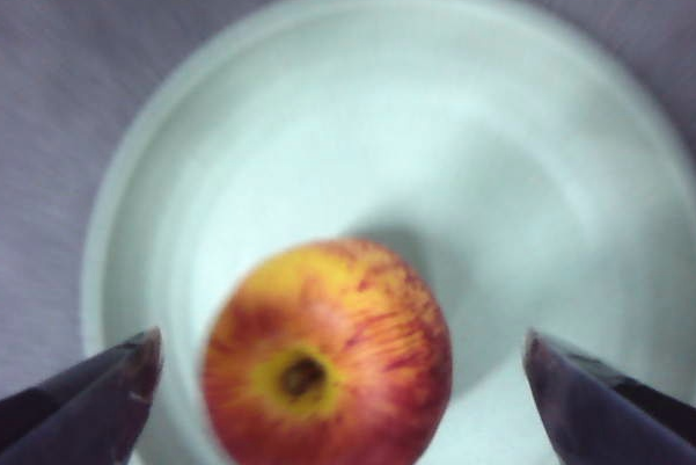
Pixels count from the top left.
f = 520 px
Work out how far left or right the pale green plate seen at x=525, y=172 is from the claw. Use inches. 2.4 inches to the right
Estimate the straight-line distance from the gripper tips to the dark red apple. Use inches. 0.5 inches
how far in front of the tool tip is the pale green plate, along the approach
Use inches. 2.3 inches
